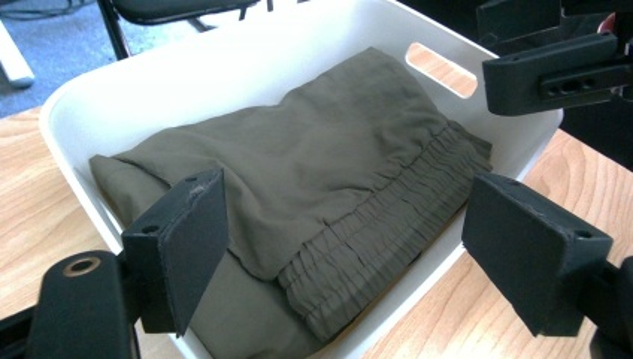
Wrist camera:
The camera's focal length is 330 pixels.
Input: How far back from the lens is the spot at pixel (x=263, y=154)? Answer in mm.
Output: 258 mm
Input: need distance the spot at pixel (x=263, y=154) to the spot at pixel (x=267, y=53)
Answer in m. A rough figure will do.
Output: 0.08 m
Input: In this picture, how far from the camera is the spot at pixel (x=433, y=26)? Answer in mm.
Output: 270 mm
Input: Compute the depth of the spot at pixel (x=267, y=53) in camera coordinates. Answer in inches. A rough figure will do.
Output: 10 in
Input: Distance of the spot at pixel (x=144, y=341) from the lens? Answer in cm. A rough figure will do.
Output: 19 cm
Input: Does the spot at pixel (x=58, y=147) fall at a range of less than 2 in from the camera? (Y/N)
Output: N
